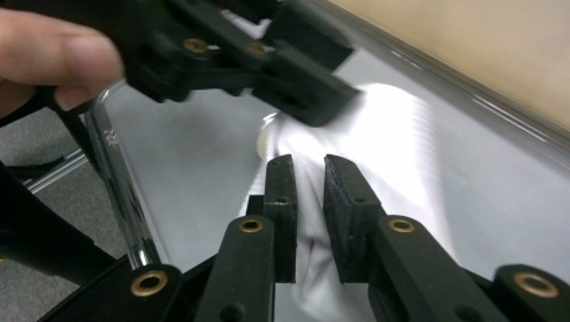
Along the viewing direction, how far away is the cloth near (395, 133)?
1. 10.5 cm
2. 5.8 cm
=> 1.
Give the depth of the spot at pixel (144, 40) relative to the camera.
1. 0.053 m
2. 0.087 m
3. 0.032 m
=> 2.
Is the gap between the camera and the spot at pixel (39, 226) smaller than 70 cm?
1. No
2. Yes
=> 2.
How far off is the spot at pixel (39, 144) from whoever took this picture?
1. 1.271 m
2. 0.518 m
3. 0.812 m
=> 1.
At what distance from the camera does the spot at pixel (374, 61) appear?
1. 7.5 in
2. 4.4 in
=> 1.
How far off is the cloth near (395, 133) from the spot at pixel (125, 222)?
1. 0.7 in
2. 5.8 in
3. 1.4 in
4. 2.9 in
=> 2.
